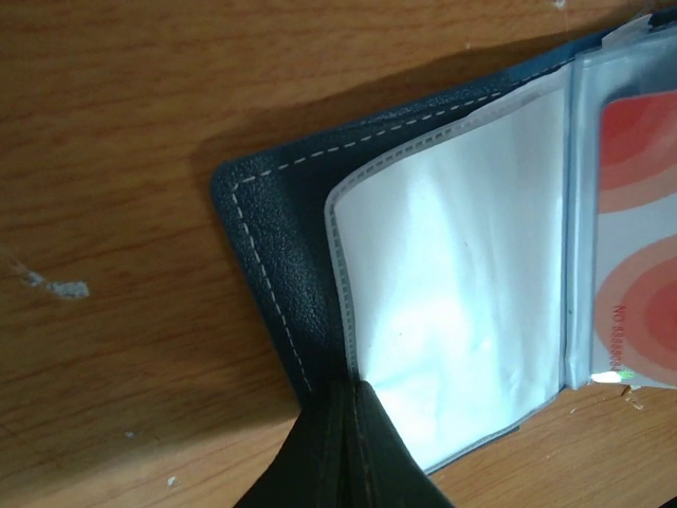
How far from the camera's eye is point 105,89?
0.06 metres

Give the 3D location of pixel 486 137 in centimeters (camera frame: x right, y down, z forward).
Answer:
(3.1, -2.4, 8.5)

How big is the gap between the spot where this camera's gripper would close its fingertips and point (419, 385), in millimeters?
22

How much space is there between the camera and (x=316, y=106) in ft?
0.24

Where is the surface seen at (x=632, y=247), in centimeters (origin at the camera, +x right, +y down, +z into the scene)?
(7.3, -0.2, 10.1)

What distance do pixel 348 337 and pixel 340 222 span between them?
1.04 inches

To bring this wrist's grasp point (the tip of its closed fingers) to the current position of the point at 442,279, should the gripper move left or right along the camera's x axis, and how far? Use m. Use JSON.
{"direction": "right", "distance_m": 0.023}

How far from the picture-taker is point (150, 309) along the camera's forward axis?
2.93 inches

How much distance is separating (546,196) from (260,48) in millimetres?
73

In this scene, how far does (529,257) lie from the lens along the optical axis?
104 mm

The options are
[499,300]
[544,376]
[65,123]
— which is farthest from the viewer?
[544,376]

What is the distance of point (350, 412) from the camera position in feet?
0.26

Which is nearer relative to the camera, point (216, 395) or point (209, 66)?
point (209, 66)

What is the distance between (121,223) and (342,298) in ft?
0.14

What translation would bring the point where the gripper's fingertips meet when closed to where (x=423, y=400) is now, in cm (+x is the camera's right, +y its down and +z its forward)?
(2.2, 0.3, 1.2)

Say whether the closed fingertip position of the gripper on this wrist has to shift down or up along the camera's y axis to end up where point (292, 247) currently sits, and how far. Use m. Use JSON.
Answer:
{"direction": "up", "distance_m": 0.036}

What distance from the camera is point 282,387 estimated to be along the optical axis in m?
0.09

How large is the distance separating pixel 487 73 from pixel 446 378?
0.07 metres

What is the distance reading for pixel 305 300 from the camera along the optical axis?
0.275 feet

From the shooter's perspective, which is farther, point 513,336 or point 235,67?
point 513,336

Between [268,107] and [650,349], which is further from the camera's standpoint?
[650,349]

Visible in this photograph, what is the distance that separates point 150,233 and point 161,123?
1.8 centimetres

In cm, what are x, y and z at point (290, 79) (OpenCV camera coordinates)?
(-0.7, -2.9, 6.9)

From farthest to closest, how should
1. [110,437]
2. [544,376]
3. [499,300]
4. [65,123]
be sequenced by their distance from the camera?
1. [544,376]
2. [499,300]
3. [110,437]
4. [65,123]

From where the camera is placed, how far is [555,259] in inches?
4.26

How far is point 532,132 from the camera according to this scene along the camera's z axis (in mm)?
90
